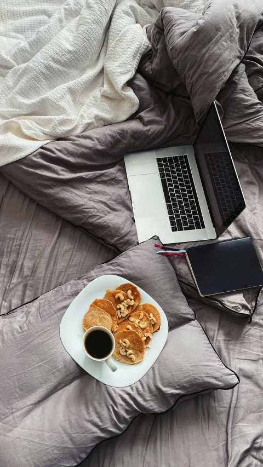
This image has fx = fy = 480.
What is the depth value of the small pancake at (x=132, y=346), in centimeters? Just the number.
131.1
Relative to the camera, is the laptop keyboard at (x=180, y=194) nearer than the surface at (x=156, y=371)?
no
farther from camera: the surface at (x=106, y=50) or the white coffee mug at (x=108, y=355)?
surface at (x=106, y=50)
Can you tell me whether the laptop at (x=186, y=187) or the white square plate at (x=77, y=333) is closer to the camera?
white square plate
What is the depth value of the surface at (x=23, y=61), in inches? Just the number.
62.0
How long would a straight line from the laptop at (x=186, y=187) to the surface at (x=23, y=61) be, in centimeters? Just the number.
68.1
